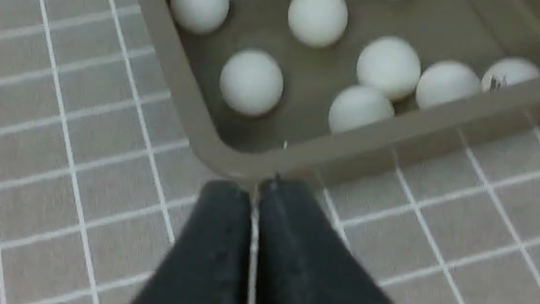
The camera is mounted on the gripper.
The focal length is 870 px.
width of the ball at x=386, y=68 (cm) = 4
